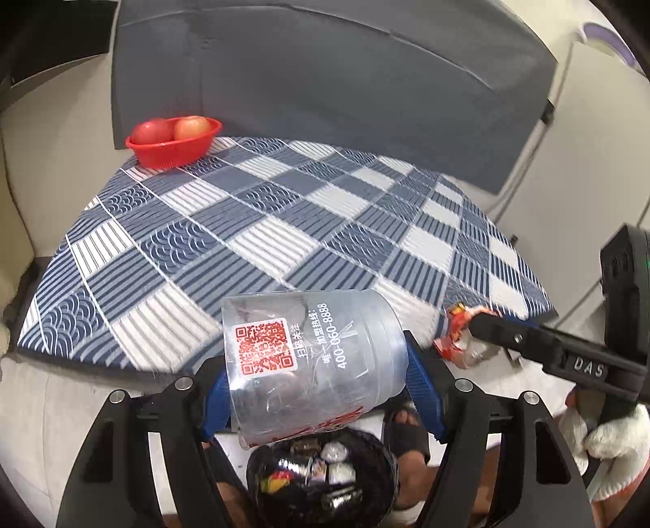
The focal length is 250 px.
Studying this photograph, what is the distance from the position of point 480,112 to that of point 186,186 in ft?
2.570

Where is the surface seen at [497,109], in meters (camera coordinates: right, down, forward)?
(0.528, -0.500, 0.515)

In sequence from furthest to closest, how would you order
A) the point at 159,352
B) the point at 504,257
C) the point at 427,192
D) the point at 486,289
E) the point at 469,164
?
the point at 469,164
the point at 427,192
the point at 504,257
the point at 486,289
the point at 159,352

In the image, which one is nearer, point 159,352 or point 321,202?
point 159,352

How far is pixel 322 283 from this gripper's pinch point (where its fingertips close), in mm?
142

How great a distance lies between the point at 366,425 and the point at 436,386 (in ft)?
1.999

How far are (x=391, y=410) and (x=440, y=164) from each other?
2.391ft

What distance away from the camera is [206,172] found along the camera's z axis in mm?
390

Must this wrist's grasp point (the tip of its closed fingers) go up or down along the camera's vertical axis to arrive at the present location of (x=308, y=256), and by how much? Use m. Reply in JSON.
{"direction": "up", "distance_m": 0.053}

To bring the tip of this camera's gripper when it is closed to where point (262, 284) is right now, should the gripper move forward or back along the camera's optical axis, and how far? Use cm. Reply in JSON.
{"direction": "forward", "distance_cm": 11.9}

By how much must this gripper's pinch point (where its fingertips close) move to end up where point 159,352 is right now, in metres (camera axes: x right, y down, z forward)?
(-0.140, 0.034, 0.038)

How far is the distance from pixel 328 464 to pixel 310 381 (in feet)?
1.536

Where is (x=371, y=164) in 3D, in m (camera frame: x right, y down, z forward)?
(0.114, -0.267, 0.581)

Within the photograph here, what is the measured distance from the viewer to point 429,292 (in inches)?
11.79

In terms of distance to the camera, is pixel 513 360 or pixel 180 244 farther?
pixel 513 360

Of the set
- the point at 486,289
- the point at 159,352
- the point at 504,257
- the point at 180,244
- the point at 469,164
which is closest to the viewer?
the point at 159,352

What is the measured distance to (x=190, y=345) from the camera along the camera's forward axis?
183 mm

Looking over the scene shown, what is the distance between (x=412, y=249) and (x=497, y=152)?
0.657 metres

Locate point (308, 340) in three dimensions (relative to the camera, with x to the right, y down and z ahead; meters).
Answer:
(-0.007, 0.028, 0.099)

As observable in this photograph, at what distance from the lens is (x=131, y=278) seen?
0.209 metres

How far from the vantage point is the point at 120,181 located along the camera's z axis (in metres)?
0.324

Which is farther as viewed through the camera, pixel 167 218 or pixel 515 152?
pixel 515 152

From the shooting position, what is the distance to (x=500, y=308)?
1.014 feet

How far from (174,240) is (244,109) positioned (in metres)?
0.390

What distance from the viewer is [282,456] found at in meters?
0.391

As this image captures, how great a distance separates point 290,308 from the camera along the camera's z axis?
0.108 metres

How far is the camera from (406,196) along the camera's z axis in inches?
19.38
